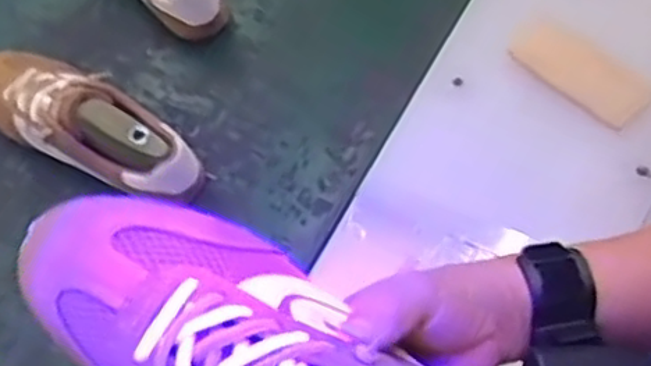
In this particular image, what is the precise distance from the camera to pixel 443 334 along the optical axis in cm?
39.2

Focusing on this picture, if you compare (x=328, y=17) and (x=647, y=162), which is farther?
(x=328, y=17)

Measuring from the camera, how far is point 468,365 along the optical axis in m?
0.414

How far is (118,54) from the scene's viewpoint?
867 millimetres

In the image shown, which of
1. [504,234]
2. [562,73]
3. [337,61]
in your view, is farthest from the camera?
[337,61]

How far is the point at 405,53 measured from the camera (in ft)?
2.690

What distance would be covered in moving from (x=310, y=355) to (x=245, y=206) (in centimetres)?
43.9

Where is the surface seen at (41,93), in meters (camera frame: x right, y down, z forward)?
(-0.249, -0.078, 0.753)

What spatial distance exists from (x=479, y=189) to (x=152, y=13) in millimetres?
401

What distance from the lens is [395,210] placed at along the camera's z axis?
0.710 m

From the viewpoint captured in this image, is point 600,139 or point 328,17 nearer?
point 600,139

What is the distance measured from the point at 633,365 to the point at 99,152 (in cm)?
50.1

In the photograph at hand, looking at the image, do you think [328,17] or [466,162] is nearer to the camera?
[466,162]

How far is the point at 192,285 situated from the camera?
35.1 centimetres

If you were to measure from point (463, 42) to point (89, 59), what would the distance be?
1.254 ft

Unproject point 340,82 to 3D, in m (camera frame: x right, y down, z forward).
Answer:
(0.015, -0.100, 0.822)

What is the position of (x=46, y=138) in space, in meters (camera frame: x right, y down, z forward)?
(-0.244, -0.039, 0.753)

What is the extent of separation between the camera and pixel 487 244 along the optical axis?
678mm

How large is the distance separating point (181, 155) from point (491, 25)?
31.1 cm

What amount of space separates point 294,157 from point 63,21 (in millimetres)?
291

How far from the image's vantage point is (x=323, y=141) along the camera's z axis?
795 millimetres

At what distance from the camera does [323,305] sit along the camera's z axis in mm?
377

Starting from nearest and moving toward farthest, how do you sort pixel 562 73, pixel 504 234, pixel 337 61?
pixel 504 234 < pixel 562 73 < pixel 337 61
